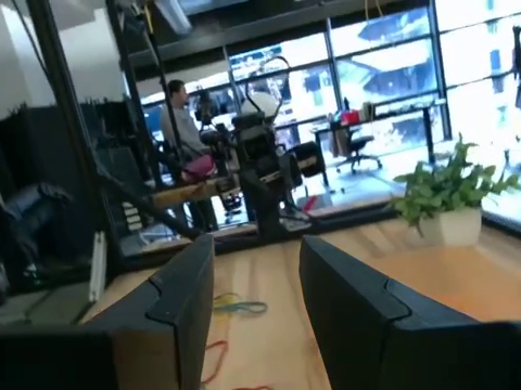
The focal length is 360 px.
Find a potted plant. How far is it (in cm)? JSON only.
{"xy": [446, 190], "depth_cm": 51.2}
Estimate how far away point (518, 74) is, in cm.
335.1
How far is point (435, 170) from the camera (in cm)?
53.4
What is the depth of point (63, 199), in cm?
108.5
